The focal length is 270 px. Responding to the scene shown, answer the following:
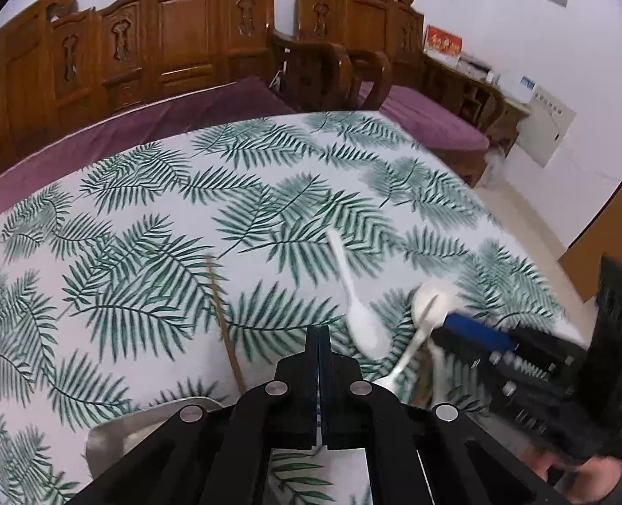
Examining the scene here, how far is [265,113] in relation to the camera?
734mm

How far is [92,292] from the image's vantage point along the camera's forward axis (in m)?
0.223

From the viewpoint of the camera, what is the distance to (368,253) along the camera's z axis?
0.985 ft

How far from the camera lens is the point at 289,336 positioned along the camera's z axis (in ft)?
0.757

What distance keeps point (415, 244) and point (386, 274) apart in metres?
0.067

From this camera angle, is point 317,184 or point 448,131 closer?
point 317,184

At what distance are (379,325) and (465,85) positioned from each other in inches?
50.39

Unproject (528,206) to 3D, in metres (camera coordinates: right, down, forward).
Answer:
(1.355, -0.312, 1.288)

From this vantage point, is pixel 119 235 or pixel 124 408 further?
pixel 119 235

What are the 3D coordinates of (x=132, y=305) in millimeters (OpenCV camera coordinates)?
(-177, 50, 225)

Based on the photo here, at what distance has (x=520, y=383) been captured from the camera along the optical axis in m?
0.107

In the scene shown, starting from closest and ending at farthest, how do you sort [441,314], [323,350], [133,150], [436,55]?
[323,350]
[441,314]
[133,150]
[436,55]

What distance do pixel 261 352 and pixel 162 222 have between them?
19.7cm

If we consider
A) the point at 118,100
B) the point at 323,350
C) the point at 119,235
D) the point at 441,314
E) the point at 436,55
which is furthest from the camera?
the point at 436,55

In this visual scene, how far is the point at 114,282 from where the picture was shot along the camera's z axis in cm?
23.6

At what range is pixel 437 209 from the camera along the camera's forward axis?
37.1cm

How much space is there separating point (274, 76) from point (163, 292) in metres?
0.949

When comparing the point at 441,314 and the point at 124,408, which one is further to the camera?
the point at 441,314

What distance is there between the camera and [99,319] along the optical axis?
0.682 ft

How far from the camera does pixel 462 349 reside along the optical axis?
0.507 feet

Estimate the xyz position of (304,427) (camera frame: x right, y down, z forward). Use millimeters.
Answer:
(-2, 49, 66)

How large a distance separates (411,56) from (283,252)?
1421mm

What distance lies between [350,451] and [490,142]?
172.4 centimetres
